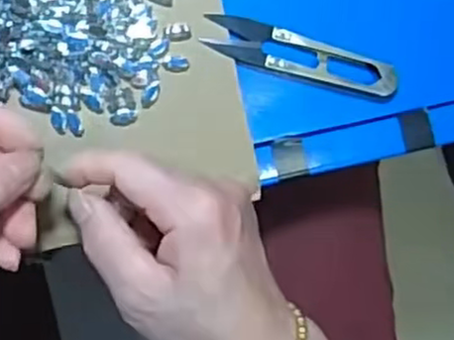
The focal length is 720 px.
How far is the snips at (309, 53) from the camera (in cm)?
36.7
